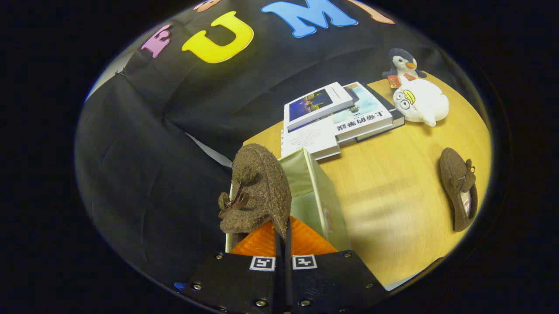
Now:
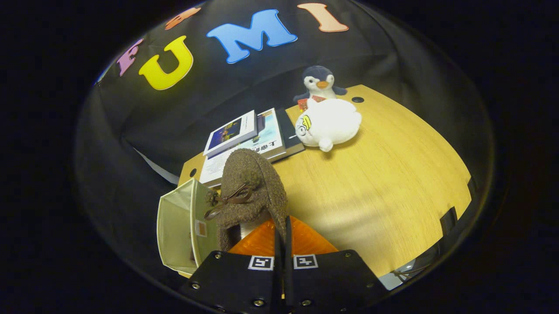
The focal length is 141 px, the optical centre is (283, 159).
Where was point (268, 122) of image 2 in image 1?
[361, 94]
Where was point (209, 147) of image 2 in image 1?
[291, 119]
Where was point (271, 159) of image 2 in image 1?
[372, 132]
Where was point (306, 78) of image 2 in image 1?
[395, 57]
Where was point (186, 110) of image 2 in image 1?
[248, 83]
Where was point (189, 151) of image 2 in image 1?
[251, 129]
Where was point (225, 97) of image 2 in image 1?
[296, 69]
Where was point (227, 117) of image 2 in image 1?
[299, 90]
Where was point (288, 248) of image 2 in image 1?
on the gripper
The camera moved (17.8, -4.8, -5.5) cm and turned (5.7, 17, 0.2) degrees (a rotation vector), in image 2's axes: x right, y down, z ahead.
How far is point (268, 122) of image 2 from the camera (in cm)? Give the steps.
Match in image 1: (361, 94)
Lens distortion: too large to triangulate
Depth ~ 47.8 cm
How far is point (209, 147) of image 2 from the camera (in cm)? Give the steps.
Match in image 1: (291, 119)
Lens distortion: too large to triangulate
Depth ~ 47.8 cm
